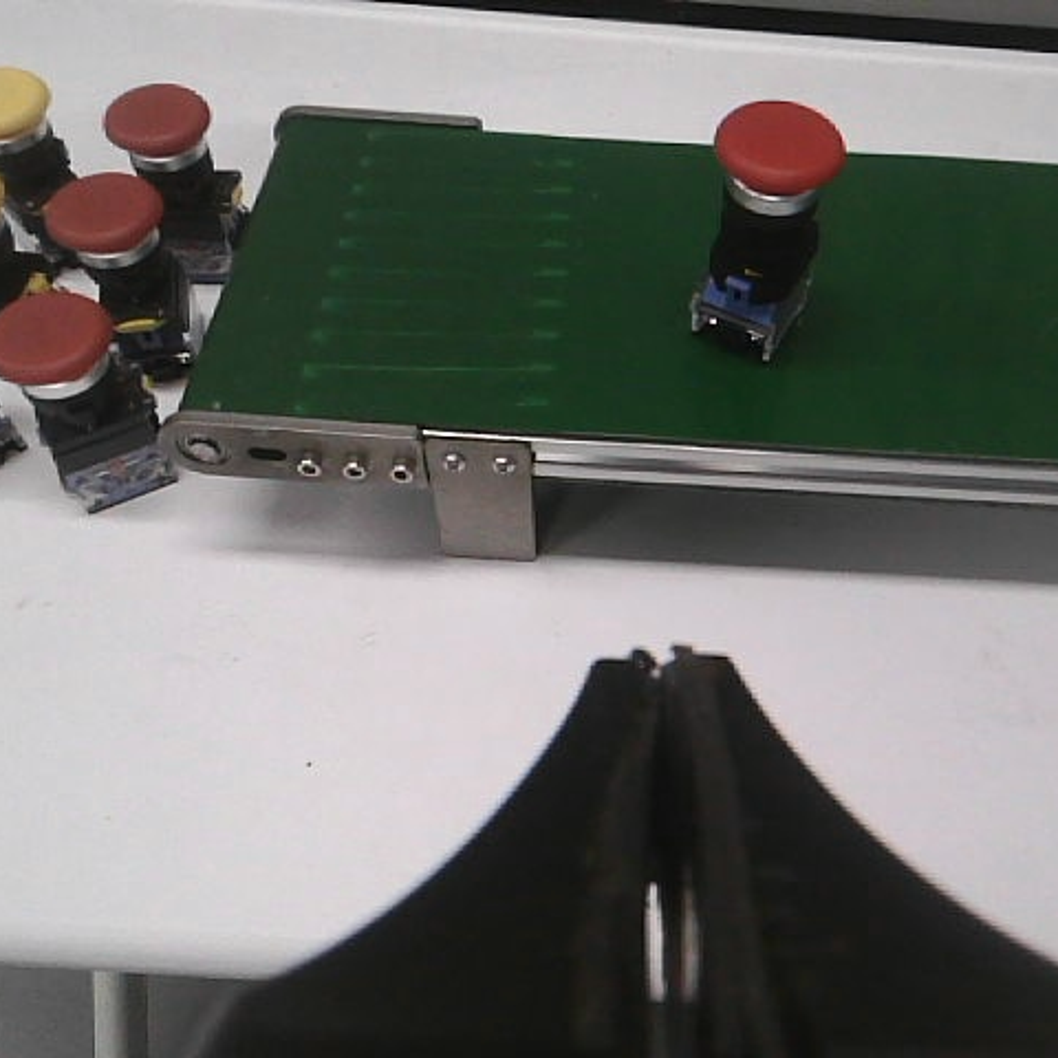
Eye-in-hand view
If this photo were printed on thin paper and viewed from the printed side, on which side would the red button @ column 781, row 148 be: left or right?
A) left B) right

B) right

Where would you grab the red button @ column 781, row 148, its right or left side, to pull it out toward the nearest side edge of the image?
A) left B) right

B) right

